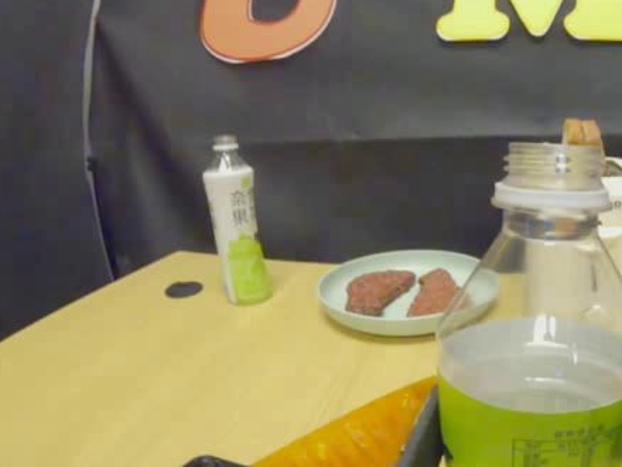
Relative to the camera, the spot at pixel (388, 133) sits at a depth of 67.4 cm.
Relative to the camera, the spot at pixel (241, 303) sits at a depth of 56.7 cm.
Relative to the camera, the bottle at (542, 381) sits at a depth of 8.8 cm.
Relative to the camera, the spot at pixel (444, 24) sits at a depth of 61.0 cm.
